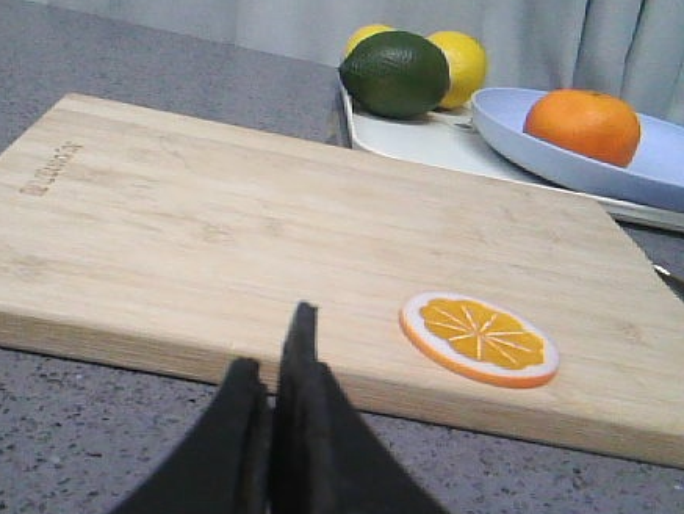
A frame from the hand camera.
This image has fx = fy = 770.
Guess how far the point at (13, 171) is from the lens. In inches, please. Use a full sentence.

Relative to the camera, the point at (13, 171) sits at a depth of 13.1 in.

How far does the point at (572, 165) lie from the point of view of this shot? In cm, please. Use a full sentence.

The point at (572, 165) has a depth from the camera of 51.5 cm.

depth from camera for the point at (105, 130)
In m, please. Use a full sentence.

The point at (105, 130) has a depth from the camera of 0.407 m.

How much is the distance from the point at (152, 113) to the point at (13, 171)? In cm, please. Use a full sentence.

The 3D distance between the point at (152, 113) and the point at (13, 171) comes to 13.3 cm.

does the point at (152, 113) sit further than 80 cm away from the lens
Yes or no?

No.

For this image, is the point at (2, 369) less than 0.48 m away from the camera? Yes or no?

Yes.

